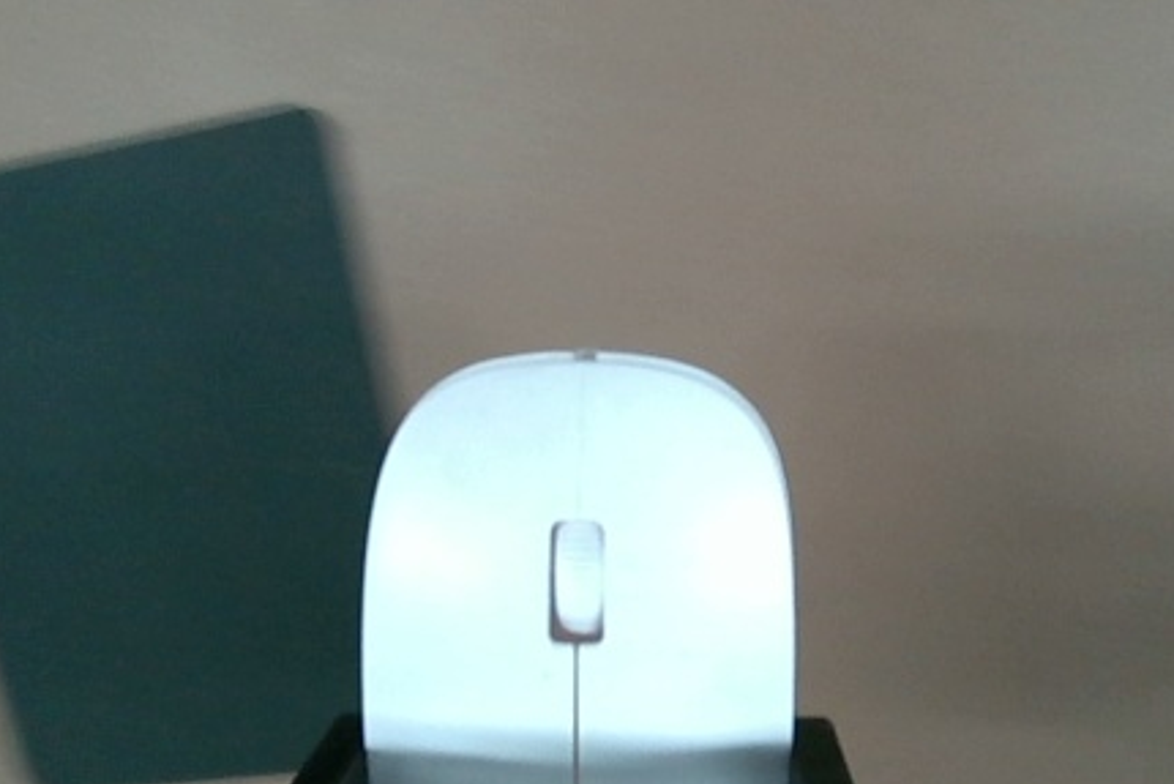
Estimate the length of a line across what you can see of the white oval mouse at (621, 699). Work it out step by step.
Actual size ≈ 5.9 cm
Edge pixels: (364, 699), (793, 699)
Size in the image = 793 − 364 = 429 px
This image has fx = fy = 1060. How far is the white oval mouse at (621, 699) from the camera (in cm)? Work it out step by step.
Distance from the camera = focal length × actual size / size in the image = 1060 × 5.9 / 429 = 14.6 cm
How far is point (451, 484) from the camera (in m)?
0.14
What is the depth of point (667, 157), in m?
0.29
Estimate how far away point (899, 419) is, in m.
0.30
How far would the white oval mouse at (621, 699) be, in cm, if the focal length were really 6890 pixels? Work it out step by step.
Distance from the camera = focal length × actual size / size in the image = 6890 × 5.9 / 429 = 94.8 cm
